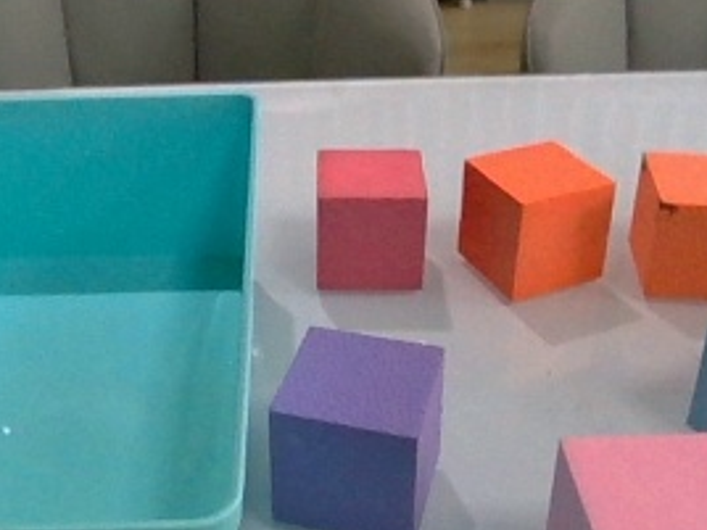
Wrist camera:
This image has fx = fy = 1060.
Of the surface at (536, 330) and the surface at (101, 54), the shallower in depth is the surface at (536, 330).
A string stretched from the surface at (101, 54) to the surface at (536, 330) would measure 63.4 cm.
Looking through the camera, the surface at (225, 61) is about 104.9 cm away.
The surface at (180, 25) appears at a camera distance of 104.8 cm.
